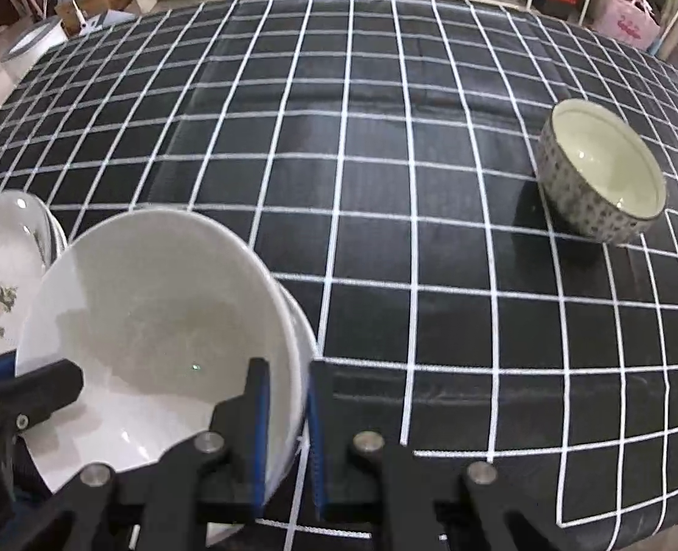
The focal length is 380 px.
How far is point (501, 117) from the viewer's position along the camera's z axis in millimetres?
273

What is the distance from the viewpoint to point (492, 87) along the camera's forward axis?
28.9 cm

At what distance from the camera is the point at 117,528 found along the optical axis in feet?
0.18

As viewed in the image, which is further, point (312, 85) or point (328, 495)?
point (312, 85)

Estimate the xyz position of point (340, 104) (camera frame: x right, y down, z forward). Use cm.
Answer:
(0.4, -13.7, 27.8)

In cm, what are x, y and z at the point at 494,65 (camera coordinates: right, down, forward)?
(16.2, -20.4, 30.5)

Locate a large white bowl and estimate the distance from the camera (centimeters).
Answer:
(156, 322), 14.6 centimeters

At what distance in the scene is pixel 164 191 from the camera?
0.809ft

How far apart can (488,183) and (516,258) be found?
59mm

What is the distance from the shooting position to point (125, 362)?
0.460 ft

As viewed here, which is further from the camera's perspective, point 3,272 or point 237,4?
point 237,4

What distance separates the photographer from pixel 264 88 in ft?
0.95

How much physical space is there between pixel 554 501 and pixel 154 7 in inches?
78.43

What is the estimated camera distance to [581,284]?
0.694 feet

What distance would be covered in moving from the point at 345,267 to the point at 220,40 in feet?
0.99

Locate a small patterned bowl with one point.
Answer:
[601,170]

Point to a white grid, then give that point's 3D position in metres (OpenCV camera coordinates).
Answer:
(345, 152), at (0.006, -0.087, 0.256)

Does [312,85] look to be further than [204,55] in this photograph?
No

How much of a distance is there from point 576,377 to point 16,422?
270mm

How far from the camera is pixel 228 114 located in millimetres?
278
